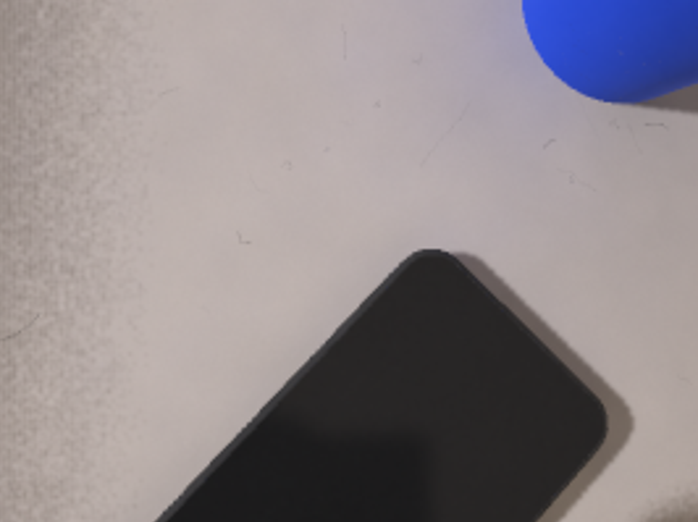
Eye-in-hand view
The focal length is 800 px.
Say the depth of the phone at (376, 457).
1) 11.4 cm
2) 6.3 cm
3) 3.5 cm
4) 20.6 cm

4

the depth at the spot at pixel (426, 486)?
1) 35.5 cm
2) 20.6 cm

2

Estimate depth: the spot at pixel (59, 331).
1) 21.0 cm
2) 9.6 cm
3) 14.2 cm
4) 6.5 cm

1

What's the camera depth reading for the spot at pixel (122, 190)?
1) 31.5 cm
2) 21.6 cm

2

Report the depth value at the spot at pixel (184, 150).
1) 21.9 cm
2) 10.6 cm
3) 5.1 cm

1

